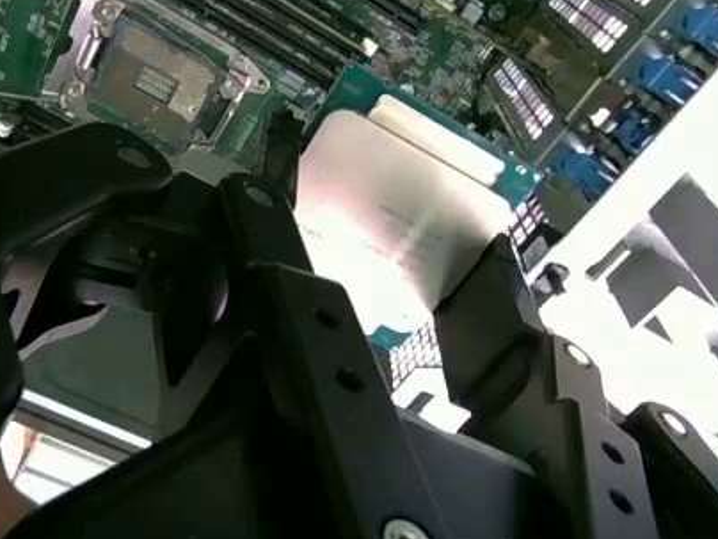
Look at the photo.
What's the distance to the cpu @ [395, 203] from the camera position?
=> about 5.9 inches
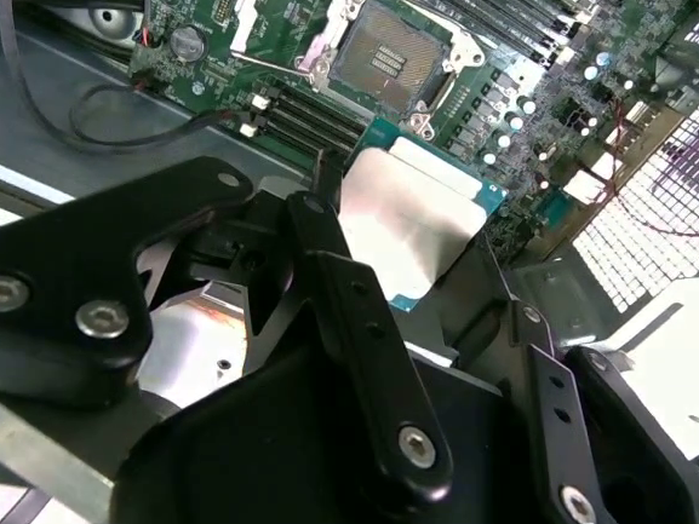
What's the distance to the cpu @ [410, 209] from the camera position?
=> about 5.7 inches
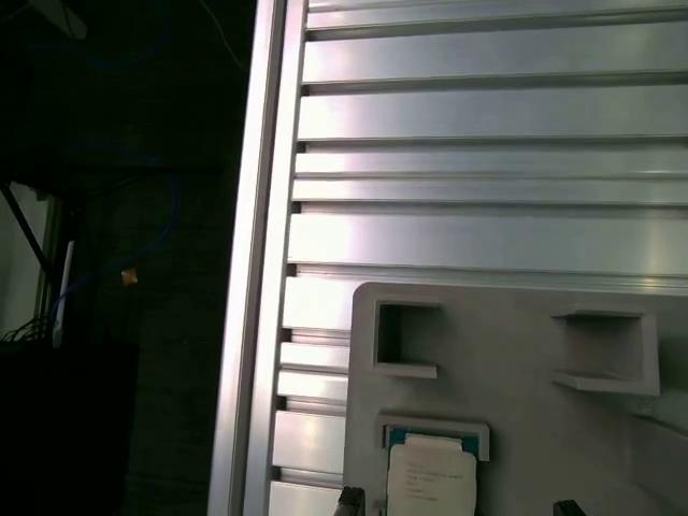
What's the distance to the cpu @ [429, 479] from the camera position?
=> about 9.0 inches
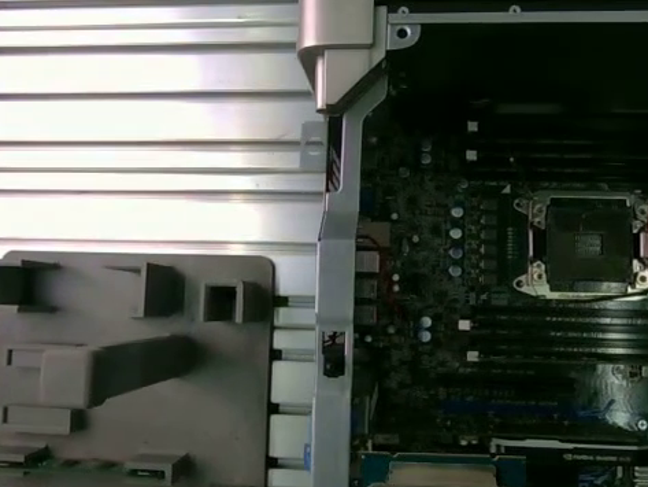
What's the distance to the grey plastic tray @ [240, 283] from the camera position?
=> about 14.5 inches
